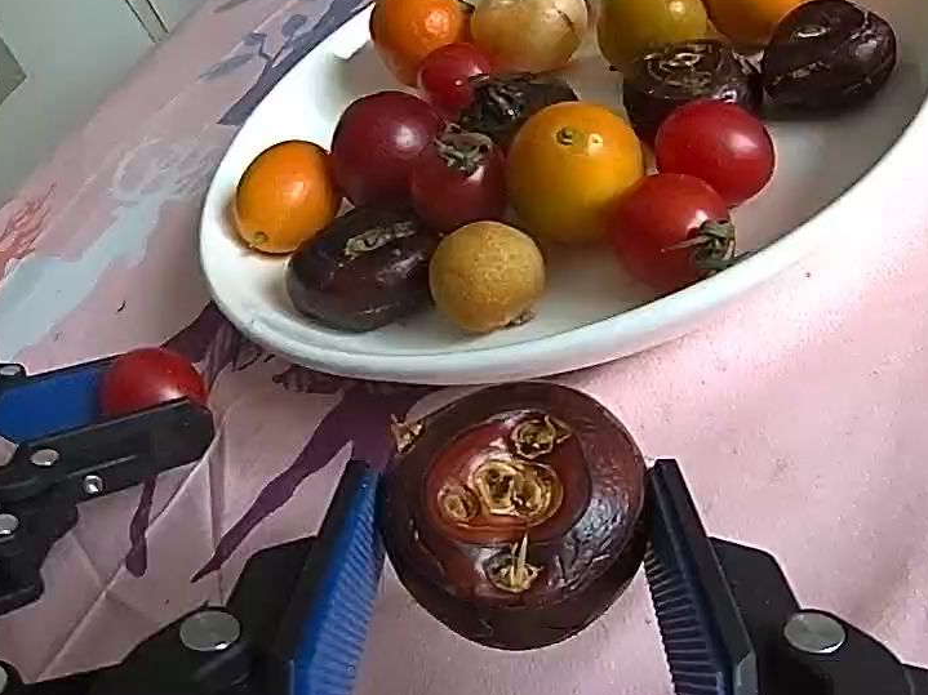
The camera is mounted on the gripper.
After a horizontal mirror of the image, is the red tomato at (x=720, y=145) found to the right or left of the dark purple fruit at (x=513, y=494)?
=> Left
If you were moving the red tomato at (x=720, y=145) instead, would you move it right or left, as the camera sees it, to put it dead centre?
=> Left
If the goal is to get the white plate at (x=829, y=151) farther from the photo's vertical midline, should I tap its left or right side?
=> Left
Should the camera pan right to bring the white plate at (x=829, y=151) to the centre of the shot?
=> Yes
If the camera's near clipping plane were pushed steadily outward, which of the dark purple fruit at (x=513, y=494) or the red tomato at (x=720, y=145) would get clipped first?
=> The dark purple fruit
